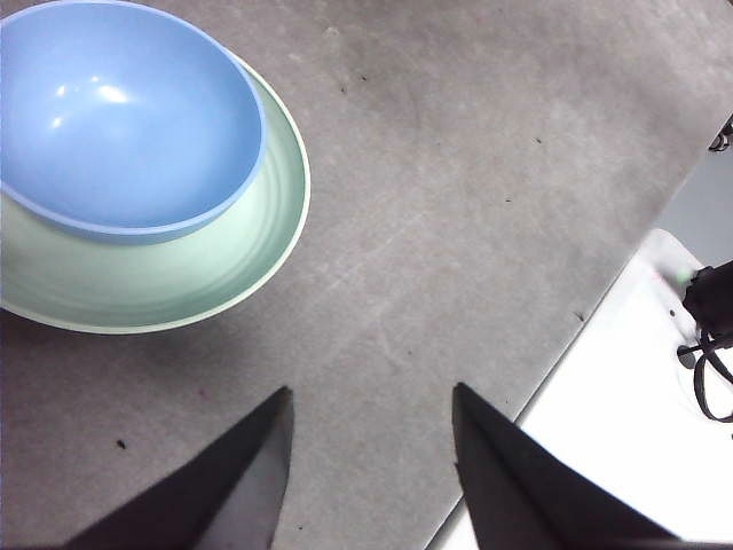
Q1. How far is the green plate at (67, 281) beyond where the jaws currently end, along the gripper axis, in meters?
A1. Approx. 0.126 m.

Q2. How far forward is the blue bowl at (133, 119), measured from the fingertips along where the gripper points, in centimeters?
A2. Approx. 19.7 cm.

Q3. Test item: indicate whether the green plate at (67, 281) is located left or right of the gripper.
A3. Left.

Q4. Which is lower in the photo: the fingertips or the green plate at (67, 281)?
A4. The fingertips.

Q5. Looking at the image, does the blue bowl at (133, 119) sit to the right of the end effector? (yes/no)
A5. No.

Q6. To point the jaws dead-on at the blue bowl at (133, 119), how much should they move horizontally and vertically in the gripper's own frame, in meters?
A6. Left 0.135 m, then up 0.051 m.

